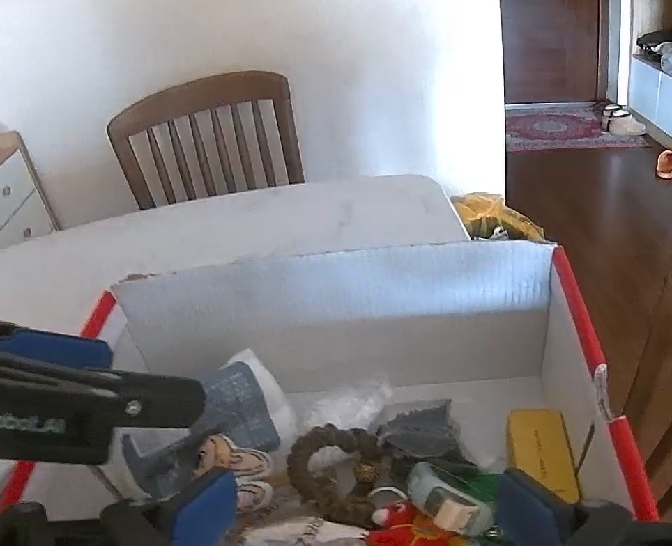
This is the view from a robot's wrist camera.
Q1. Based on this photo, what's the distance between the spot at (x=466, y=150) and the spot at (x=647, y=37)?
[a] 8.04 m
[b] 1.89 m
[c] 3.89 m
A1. b

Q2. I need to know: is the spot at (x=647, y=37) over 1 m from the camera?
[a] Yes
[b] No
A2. a

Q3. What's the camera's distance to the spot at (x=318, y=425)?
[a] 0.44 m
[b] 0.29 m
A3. b

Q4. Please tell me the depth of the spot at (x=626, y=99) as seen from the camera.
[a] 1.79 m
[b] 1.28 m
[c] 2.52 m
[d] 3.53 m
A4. c

